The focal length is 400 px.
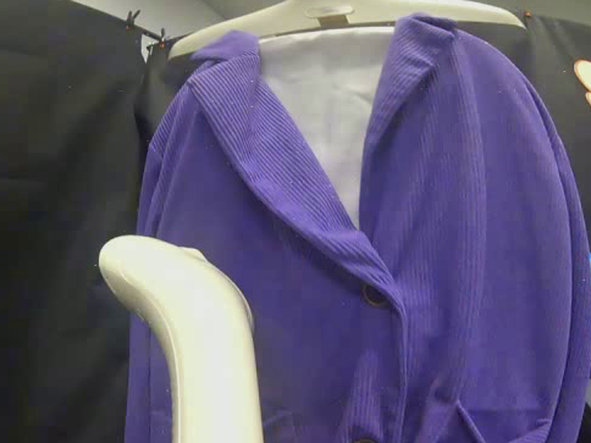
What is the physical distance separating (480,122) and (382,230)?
0.390 ft

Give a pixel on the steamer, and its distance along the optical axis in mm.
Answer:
(211, 427), 100 mm

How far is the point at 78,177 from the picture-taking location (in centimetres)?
79.9

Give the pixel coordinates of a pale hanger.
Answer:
[338, 4]

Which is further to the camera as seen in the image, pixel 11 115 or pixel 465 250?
pixel 11 115

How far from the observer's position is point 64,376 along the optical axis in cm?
64.3

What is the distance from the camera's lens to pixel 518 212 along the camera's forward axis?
24.4 cm

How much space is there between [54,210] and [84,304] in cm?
24.0

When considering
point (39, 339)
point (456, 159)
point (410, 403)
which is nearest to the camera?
point (410, 403)

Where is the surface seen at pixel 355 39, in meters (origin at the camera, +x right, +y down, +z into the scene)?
(0.057, -0.177, 0.303)

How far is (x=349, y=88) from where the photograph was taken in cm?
30.3

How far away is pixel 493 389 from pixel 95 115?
1.012m

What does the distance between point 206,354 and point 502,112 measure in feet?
0.900

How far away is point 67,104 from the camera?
2.638 feet

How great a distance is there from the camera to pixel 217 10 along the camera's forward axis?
109.01 inches

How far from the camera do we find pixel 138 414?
0.278 m

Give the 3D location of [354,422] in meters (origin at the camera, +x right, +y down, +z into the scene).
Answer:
(0.043, 0.142, 0.221)

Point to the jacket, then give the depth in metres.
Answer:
[447, 304], 0.232 metres

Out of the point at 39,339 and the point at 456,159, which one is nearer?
the point at 456,159

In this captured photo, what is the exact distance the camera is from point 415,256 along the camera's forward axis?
25.2cm
